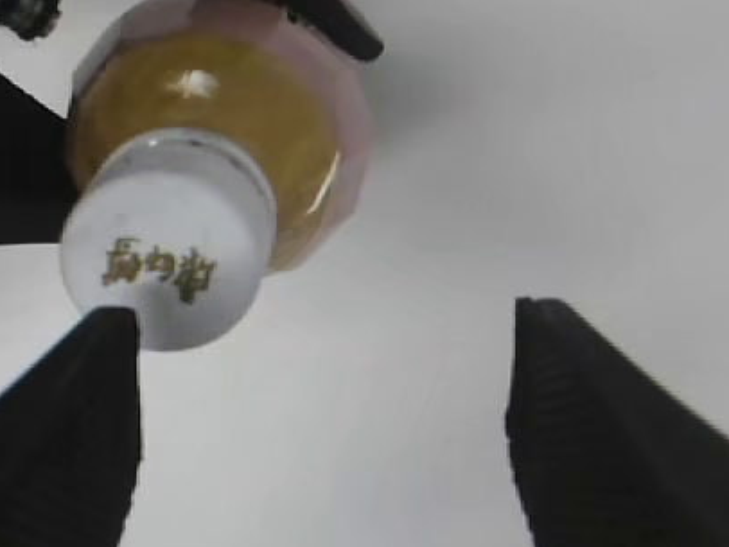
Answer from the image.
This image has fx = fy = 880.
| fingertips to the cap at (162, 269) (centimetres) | 2.8 |
